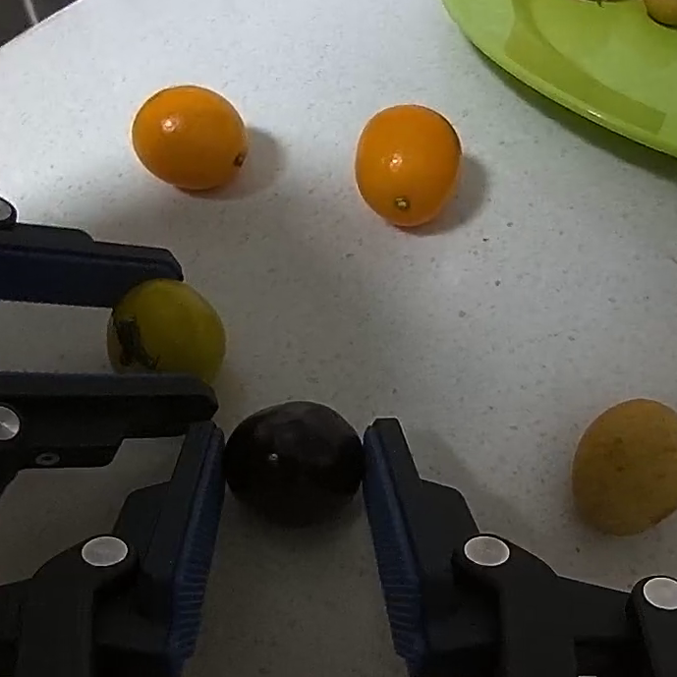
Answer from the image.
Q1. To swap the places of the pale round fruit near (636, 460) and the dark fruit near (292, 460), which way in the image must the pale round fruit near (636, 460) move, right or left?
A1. left

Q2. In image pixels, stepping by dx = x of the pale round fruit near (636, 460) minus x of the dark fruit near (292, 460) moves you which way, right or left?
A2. right

